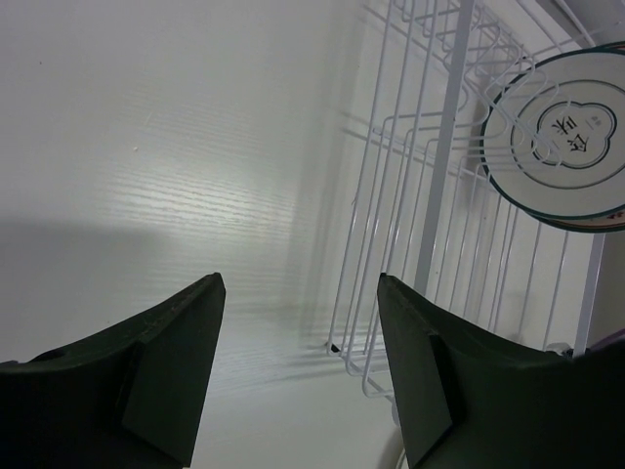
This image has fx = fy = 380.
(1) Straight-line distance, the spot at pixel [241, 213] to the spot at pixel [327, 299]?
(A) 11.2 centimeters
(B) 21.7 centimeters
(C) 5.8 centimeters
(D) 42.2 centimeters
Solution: (A) 11.2 centimeters
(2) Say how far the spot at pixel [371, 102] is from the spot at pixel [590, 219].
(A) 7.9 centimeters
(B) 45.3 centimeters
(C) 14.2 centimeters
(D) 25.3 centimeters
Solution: (D) 25.3 centimeters
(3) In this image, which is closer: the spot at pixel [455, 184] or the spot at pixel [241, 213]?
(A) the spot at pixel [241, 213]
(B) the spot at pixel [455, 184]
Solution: (A) the spot at pixel [241, 213]
